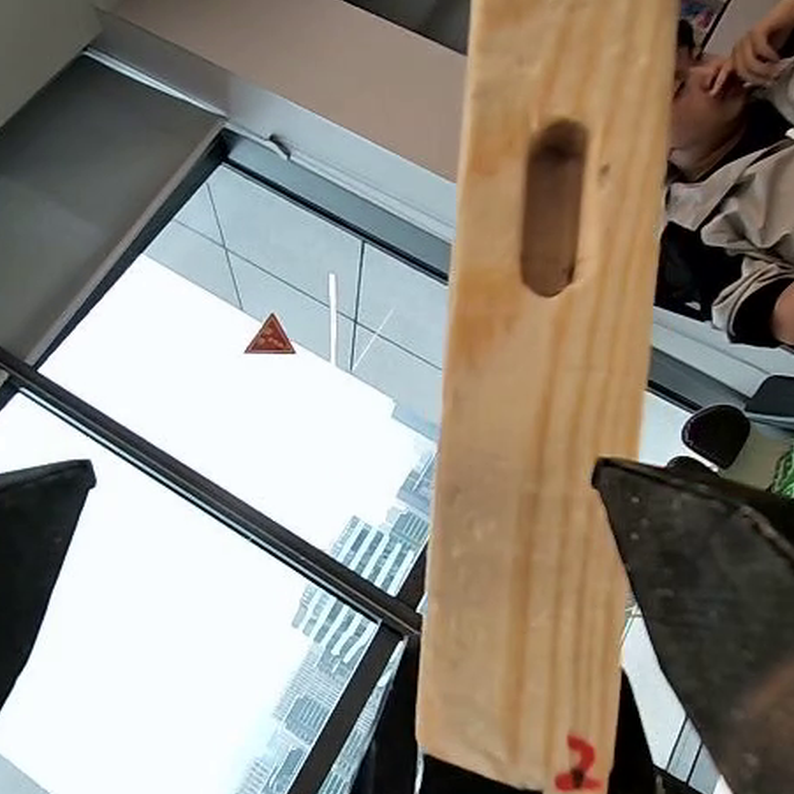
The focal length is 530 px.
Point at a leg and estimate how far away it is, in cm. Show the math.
Position in the image: (557, 372)
Endpoints: (444, 387), (642, 402)
Size in the image = sqrt((642 - 444)^2 + (402 - 387)^2) = 199 px
Physical size ≈ 3.6 cm
Depth = focal length * physical size / size in the image = 530 * 3.6 / 199 = 9.6 cm
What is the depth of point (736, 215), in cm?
89.4
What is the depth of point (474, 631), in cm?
10.3
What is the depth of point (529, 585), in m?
0.100
